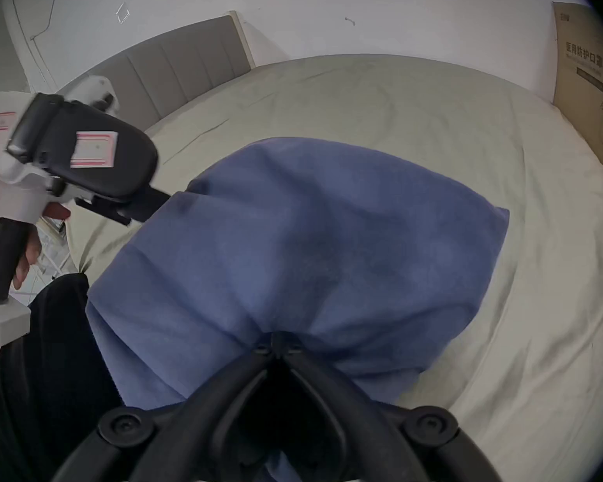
Prompt: what is distance of the spot at pixel (125, 234) to the camera
(A) 233 millimetres (B) 2124 millimetres (C) 486 millimetres (D) 1016 millimetres
Response: A

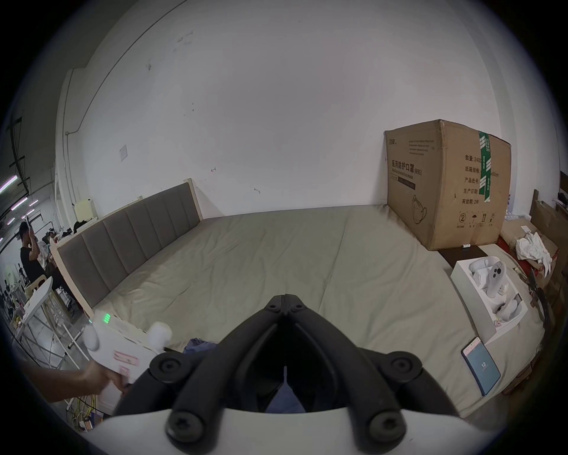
Prompt: what is distance of the spot at pixel (354, 200) to the camera
(A) 3631 millimetres (B) 1087 millimetres (C) 1987 millimetres
Response: B

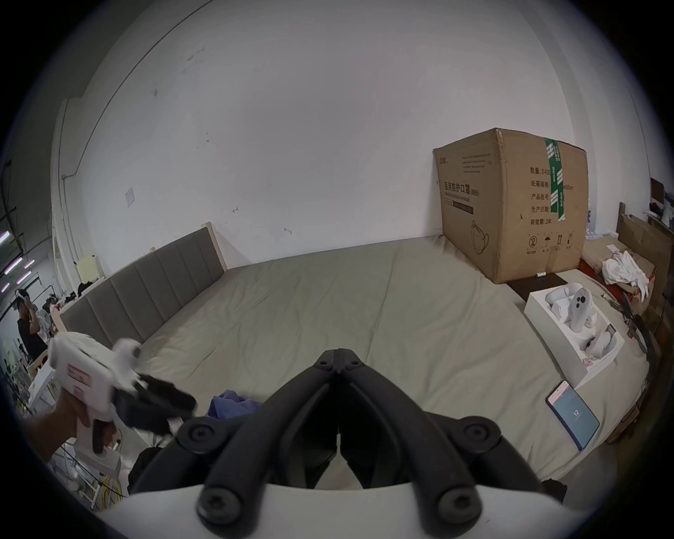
Prompt: what is distance of the spot at pixel (449, 332) to the camera
(A) 1644 millimetres (B) 833 millimetres (C) 422 millimetres
Response: C

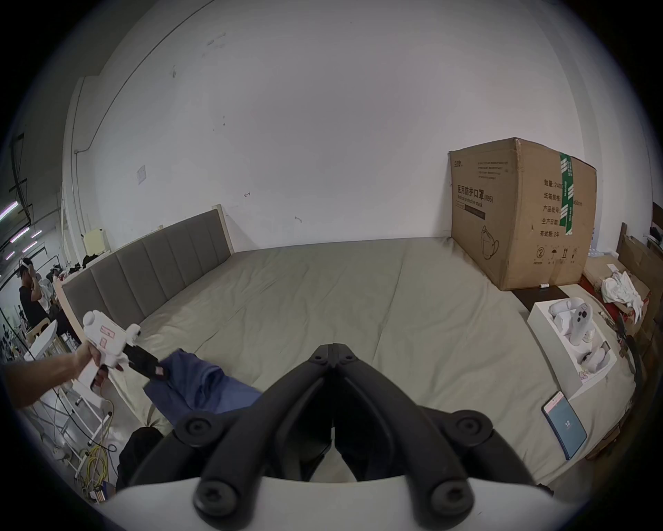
Prompt: what is distance of the spot at pixel (468, 213) to the camera
(A) 1139 millimetres (B) 748 millimetres
Response: B

